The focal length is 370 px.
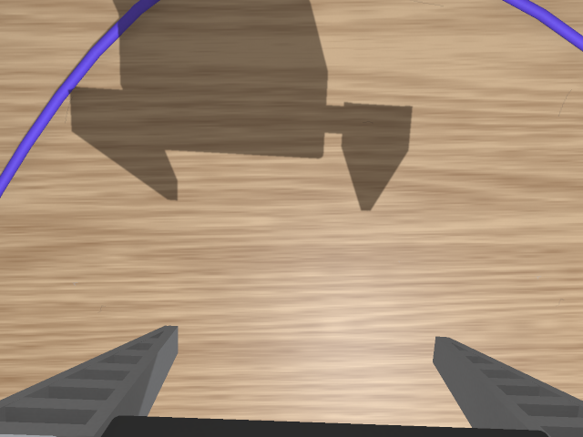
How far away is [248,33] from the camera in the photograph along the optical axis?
183 mm

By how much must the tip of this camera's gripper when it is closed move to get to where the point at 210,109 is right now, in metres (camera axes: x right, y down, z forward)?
(-0.046, -0.098, 0.059)

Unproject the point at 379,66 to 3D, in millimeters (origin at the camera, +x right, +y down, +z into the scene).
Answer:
(44, -75, 185)

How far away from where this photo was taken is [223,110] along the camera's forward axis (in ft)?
0.617

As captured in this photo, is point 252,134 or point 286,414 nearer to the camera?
point 252,134

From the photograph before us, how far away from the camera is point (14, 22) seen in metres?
0.182

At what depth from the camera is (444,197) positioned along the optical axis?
19.5 centimetres

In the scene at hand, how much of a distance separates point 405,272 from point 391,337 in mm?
37

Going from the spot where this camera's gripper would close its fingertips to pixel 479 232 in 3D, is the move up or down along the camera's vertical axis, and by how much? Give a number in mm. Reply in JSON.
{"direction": "up", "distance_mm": 36}

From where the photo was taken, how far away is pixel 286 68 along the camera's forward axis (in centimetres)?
18.5

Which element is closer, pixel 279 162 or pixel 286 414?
pixel 279 162

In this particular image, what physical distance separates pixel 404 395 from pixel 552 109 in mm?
171

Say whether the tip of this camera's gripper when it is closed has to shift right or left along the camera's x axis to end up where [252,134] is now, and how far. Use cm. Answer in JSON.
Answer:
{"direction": "left", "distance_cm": 2.5}

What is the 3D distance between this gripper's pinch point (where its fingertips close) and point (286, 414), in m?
0.108

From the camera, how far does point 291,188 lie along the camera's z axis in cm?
19.4

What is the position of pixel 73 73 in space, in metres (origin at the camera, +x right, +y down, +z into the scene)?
(-0.106, -0.070, 0.181)

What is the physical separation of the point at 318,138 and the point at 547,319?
15.9cm

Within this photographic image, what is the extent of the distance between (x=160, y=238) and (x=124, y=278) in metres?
0.030

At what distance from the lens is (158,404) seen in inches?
8.33

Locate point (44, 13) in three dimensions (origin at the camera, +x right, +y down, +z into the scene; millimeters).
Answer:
(-120, -100, 181)

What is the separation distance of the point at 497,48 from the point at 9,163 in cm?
24.9

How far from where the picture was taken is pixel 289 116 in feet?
0.619

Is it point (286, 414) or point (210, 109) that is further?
point (286, 414)

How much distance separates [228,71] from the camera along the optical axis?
0.185 m

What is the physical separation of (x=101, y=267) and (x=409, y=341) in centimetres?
17.2
